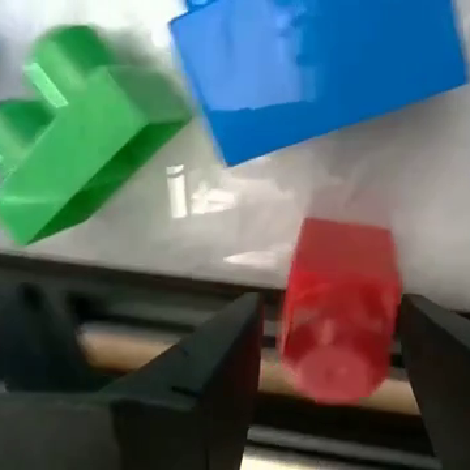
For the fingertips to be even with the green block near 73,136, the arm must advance 0.02 m.
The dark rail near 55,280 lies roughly 0.10 m from the fingertips.
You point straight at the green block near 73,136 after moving 0.07 m to the left and 0.04 m up.
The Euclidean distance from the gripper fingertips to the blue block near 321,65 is 0.06 m.
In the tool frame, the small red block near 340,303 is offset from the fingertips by 0.00 m to the right, 0.01 m up and 0.01 m back.
